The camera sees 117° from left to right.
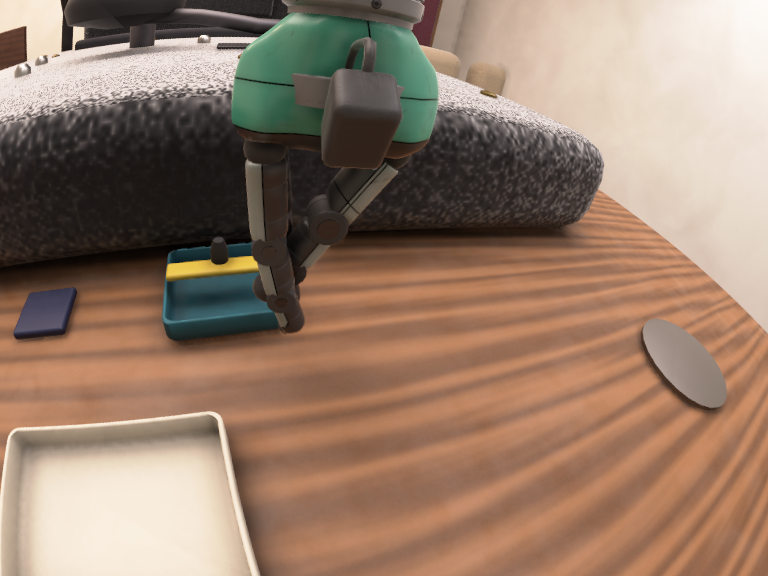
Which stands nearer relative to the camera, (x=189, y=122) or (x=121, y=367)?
(x=121, y=367)

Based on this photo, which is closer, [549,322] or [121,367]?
[121,367]

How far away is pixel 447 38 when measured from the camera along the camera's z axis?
9.786 ft

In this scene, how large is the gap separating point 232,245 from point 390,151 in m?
0.202

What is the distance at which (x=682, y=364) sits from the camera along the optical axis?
31.1 cm

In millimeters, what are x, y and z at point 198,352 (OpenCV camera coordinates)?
(-129, 45, 235)

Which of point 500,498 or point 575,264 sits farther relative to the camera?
point 575,264

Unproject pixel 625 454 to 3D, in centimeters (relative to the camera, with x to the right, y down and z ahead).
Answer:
(18.6, 12.8, 22.7)

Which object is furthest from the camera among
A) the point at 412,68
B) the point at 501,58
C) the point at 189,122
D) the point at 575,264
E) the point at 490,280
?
the point at 501,58

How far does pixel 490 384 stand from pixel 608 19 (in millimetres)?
2593

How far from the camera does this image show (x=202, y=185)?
267mm

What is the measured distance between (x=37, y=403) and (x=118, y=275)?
140 mm

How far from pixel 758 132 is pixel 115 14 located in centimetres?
236.9

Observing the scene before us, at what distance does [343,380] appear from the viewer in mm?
245

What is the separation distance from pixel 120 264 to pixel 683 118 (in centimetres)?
233.0

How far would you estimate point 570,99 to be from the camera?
2081 millimetres

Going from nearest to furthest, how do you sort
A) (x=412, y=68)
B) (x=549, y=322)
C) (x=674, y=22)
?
(x=412, y=68), (x=549, y=322), (x=674, y=22)

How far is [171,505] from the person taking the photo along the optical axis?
0.149m

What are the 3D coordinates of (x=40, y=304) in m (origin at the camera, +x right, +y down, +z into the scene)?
(-0.280, 0.013, 0.215)

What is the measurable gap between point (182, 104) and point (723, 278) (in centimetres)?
218.3

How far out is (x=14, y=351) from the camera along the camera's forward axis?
183mm

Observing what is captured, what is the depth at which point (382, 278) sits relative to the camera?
0.343 m

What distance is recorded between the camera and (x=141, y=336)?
23.2cm
